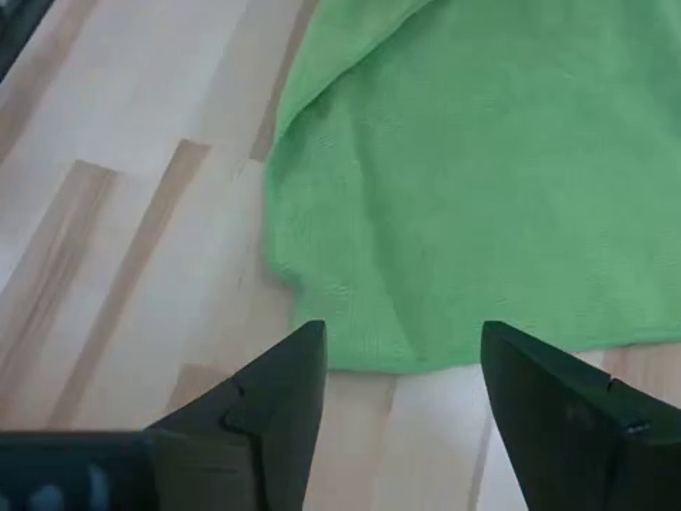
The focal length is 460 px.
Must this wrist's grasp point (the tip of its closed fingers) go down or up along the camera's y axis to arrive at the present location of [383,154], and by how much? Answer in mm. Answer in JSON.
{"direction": "up", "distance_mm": 70}

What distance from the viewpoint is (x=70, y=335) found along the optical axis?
0.659ft

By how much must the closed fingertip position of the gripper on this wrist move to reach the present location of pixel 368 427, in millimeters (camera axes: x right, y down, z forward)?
(-4, 53, 83)

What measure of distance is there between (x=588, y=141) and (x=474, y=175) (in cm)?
6.6

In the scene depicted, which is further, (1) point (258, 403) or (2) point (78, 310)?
(2) point (78, 310)

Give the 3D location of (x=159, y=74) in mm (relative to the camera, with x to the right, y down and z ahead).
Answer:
(-94, -94, 242)

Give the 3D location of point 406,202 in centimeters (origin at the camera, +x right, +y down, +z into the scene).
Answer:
(3.2, -2.6, 22.2)

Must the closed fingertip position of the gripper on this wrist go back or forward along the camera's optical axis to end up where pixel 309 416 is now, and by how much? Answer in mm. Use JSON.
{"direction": "back", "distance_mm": 21}

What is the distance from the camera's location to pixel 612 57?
0.816 feet

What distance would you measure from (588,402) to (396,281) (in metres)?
0.15

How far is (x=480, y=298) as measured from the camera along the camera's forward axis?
0.21 metres

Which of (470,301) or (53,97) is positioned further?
(53,97)

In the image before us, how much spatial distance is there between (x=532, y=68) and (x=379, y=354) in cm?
17.5

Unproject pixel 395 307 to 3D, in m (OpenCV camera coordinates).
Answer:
(0.025, 0.023, 0.207)

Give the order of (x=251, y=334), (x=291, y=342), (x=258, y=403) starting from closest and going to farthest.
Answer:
(x=258, y=403), (x=291, y=342), (x=251, y=334)

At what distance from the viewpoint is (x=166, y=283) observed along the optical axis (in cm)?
20.9

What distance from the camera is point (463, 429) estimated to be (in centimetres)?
19.1

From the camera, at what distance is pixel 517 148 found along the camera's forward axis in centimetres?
23.2

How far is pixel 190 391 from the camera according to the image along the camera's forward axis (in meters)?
0.20

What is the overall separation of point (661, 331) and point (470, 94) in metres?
0.15

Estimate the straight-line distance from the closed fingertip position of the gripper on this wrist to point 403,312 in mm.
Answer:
99

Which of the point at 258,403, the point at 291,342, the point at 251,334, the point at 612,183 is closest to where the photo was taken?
the point at 258,403

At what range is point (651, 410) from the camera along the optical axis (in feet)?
0.20

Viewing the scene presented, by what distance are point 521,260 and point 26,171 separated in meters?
0.24

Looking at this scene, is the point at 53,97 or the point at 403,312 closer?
the point at 403,312

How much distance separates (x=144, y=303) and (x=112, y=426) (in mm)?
52

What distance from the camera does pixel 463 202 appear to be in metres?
0.22
